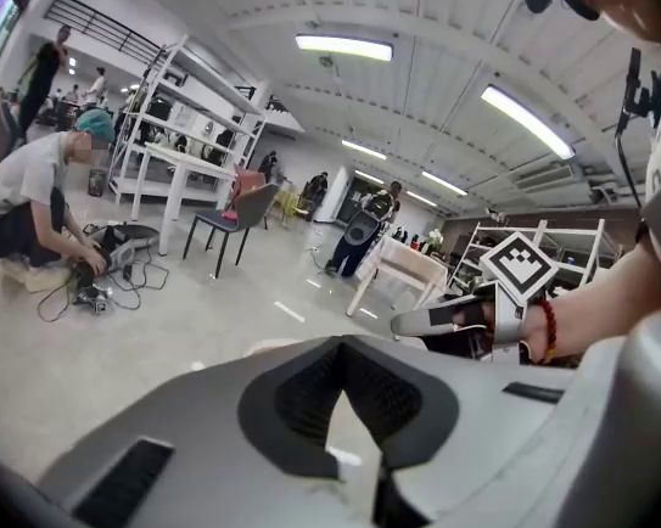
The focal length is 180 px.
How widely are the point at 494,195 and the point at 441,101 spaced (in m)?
2.657

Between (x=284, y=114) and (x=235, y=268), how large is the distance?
178.30 inches

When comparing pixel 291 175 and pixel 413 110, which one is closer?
pixel 413 110

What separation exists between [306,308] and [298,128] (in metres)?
4.566

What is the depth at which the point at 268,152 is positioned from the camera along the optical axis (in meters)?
4.250

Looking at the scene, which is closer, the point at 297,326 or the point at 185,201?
the point at 297,326

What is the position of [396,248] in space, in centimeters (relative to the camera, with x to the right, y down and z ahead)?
(51.2, -11.4, 138.8)

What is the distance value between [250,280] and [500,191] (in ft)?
15.346

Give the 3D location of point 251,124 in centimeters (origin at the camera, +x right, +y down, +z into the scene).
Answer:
(-141.2, -242.5, 257.1)

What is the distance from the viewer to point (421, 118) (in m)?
2.290

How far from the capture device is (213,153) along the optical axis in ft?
8.597

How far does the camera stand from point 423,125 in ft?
8.030

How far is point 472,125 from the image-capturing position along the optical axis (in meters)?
1.863

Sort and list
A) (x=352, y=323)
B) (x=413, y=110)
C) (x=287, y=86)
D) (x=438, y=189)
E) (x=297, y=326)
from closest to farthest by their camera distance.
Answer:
1. (x=297, y=326)
2. (x=352, y=323)
3. (x=413, y=110)
4. (x=287, y=86)
5. (x=438, y=189)

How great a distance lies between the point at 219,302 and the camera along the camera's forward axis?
3.500ft

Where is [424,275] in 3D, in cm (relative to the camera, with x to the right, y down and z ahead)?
(74.5, 10.2, 138.4)

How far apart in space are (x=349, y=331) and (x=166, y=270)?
140.4cm

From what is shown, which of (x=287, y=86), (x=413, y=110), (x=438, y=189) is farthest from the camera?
(x=438, y=189)

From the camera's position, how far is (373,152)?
3803 millimetres

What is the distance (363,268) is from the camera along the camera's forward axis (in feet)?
4.843

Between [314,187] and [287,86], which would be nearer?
[287,86]

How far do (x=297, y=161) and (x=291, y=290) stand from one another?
13.001 ft

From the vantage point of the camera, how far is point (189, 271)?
45.51 inches
